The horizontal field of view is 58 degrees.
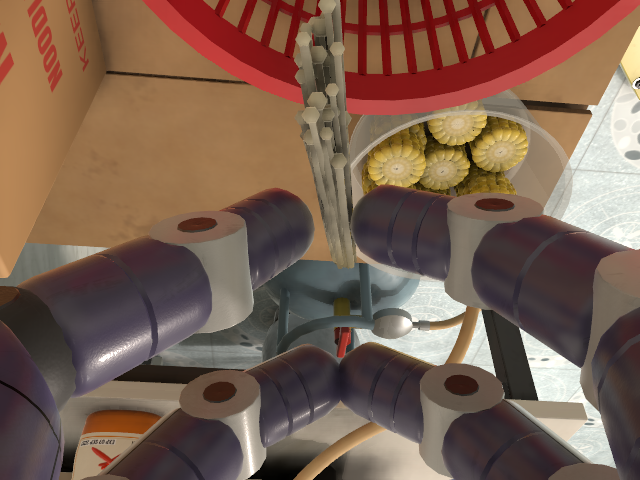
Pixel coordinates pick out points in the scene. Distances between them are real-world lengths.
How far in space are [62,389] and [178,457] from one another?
52 millimetres

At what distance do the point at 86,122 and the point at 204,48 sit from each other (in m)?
0.207

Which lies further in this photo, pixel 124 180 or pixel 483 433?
pixel 124 180

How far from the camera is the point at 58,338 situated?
115 millimetres

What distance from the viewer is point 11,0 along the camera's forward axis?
0.282 m

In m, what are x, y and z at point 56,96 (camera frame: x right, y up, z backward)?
(-0.157, 0.086, -0.342)

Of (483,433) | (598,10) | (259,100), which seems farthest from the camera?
(259,100)

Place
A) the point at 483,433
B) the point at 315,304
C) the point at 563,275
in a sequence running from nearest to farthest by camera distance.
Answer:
the point at 563,275, the point at 483,433, the point at 315,304

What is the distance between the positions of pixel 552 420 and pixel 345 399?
0.476 m

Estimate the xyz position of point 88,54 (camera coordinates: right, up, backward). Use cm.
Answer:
(-15.7, 12.6, -39.0)

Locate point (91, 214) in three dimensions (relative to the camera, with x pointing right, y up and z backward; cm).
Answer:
(-21.7, 2.4, -54.6)

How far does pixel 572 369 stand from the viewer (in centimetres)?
204.4

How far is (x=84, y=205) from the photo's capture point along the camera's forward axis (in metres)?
0.537

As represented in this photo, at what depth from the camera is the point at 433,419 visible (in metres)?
0.175

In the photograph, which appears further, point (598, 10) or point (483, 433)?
point (598, 10)

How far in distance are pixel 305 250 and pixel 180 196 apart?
369 millimetres

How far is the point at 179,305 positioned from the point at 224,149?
366mm

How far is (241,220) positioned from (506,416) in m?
0.093

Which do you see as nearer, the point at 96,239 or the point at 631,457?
the point at 631,457

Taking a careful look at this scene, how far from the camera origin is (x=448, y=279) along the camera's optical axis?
0.164 meters

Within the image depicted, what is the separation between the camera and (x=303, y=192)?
523mm

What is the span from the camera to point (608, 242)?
129 millimetres

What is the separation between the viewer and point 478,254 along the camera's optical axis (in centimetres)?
14.7
